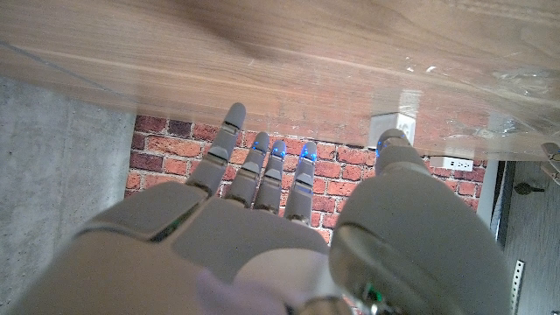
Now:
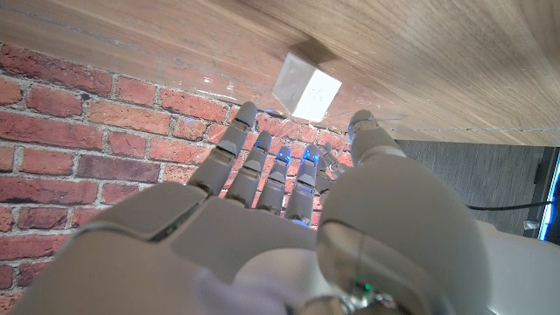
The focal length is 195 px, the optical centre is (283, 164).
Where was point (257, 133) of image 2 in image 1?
[338, 162]
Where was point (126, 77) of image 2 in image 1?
[249, 132]
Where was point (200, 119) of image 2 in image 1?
[294, 155]
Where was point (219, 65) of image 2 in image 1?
[317, 124]
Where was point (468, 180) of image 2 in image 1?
out of view
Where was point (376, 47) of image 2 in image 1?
[435, 112]
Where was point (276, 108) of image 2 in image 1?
[355, 141]
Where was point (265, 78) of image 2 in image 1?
[349, 128]
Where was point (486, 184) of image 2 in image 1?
out of view
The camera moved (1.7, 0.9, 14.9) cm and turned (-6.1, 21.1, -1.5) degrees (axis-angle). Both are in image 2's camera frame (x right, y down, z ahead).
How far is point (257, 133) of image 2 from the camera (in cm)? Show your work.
Same point in image 1: (338, 162)
Lens distortion: small
With the camera's turn undone = (338, 162) rotated by (6.1, -21.1, 1.5) degrees = (265, 142)
Parallax in y = 142 - 133 = 9 px, too small to triangulate
Estimated depth ≈ 71.4 cm
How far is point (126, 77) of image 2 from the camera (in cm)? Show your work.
Same point in image 1: (249, 132)
Lens distortion: small, but non-square pixels can throw off triangulation
Estimated depth ≈ 52.3 cm
